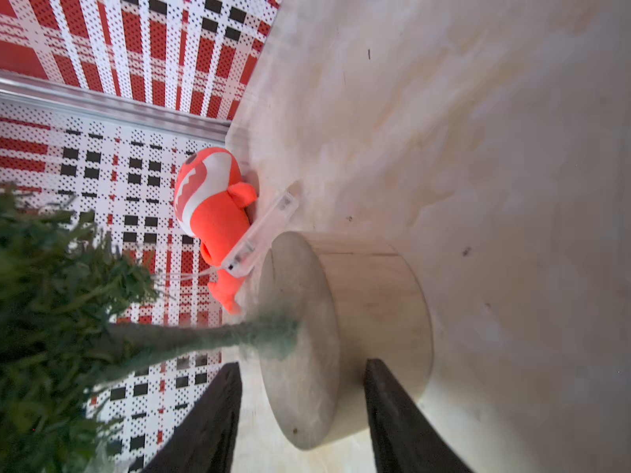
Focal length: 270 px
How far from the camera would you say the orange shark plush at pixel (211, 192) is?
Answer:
13.8in
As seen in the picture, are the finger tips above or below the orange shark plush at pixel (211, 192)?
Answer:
below
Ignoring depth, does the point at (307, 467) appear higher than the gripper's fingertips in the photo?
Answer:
no
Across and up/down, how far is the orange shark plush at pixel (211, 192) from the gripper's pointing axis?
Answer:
left by 4.7in / down by 1.0in
